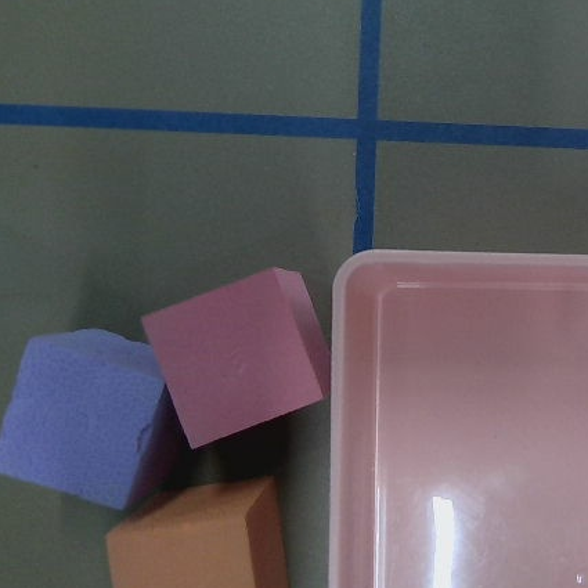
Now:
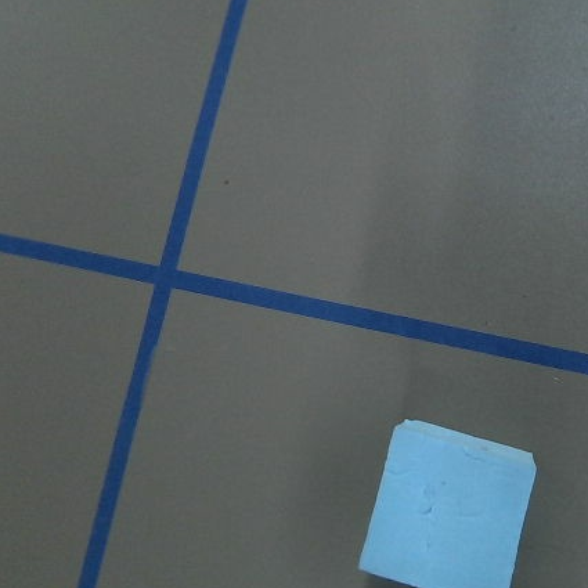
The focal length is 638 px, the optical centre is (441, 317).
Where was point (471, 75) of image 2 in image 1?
out of view
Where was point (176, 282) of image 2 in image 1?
out of view
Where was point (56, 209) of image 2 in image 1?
out of view
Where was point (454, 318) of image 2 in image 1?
out of view
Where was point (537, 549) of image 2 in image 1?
[20, 307]
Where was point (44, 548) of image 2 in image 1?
out of view
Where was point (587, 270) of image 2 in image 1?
[12, 17]
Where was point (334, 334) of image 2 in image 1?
out of view
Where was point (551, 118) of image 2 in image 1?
out of view
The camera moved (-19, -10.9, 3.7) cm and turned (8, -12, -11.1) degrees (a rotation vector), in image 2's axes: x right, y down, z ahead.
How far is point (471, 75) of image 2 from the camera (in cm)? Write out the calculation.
In image 1: out of view, so can't triangulate
Estimated depth ~ 35.3 cm
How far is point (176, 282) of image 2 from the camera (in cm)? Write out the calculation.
In image 1: out of view, so can't triangulate
Estimated depth ~ 36.8 cm
